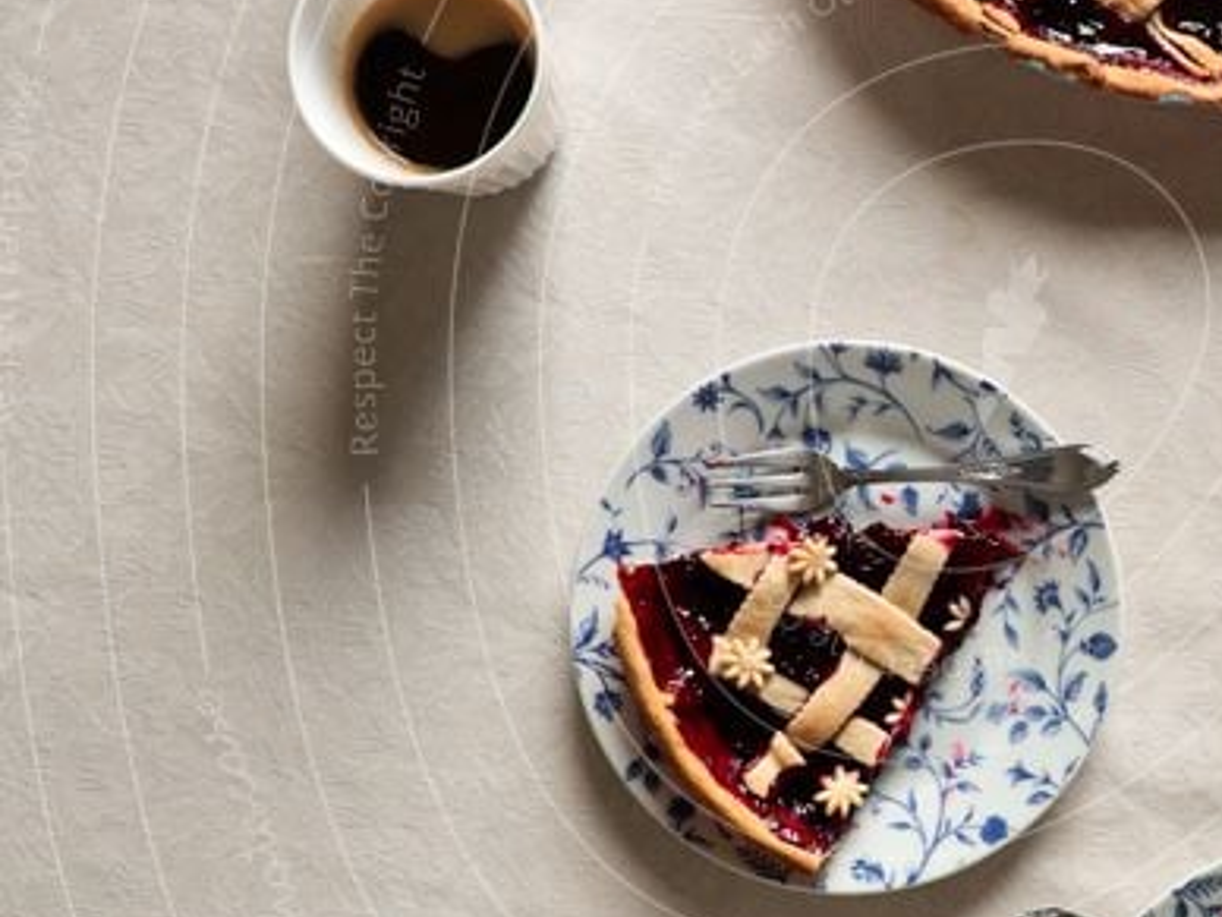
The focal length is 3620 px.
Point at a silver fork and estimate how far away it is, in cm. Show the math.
Location: (833, 480)
Opposite edges: (700, 480), (1119, 471)
Apparent span = √((1119 − 700)² + (480 − 471)²) = 419 px
True span ≈ 14.3 cm
Distance = focal length × true span ÷ apparent span = 3620 × 14.3 ÷ 419 = 123.5 cm
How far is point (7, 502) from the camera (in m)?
1.269
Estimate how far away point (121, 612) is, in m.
1.267
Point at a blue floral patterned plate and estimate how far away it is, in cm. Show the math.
Location: (968, 704)
Opposite edges: (691, 395), (1050, 805)
Apparent span = √((1050 − 691)² + (805 − 395)²) = 545 px
True span ≈ 18.7 cm
Distance = focal length × true span ÷ apparent span = 3620 × 18.7 ÷ 545 = 124.2 cm
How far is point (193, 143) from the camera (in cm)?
127.1
